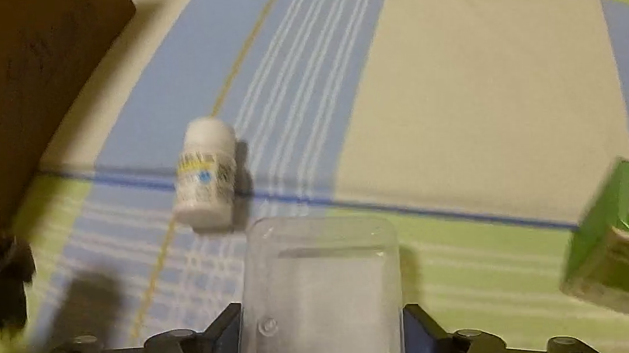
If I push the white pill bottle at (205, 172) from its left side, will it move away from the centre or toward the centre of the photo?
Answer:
Toward the centre
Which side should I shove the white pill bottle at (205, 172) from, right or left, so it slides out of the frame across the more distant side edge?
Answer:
Left
